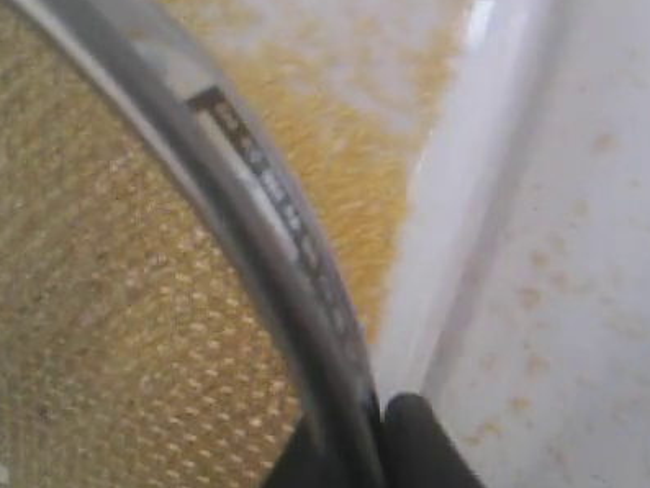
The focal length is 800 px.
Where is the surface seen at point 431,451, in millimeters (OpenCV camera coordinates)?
(13, 25, 96)

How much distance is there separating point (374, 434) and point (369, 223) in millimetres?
94

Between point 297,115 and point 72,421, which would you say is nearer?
point 72,421

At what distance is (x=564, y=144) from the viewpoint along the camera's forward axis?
190 millimetres

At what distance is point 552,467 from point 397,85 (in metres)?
0.104

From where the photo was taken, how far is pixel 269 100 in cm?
17.9

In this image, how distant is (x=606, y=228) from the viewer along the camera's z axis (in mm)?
192

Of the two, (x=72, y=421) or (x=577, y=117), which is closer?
(x=72, y=421)

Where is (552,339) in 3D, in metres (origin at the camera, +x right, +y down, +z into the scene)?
(0.056, 0.024, 0.198)

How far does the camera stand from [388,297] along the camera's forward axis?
0.185 metres

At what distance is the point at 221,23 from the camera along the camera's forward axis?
178 mm

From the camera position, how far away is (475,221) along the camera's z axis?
192 mm

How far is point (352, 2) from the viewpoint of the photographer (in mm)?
181

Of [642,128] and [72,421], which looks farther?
[642,128]

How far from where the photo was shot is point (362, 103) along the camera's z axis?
18.2 cm

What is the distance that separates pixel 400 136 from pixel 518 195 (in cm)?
3.3

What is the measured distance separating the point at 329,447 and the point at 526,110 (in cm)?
12.2

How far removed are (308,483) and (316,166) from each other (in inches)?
3.94

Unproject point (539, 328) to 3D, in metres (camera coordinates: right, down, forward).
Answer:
(0.053, 0.021, 0.198)

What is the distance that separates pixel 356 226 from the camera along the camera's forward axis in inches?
7.16

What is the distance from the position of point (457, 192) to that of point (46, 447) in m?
0.103
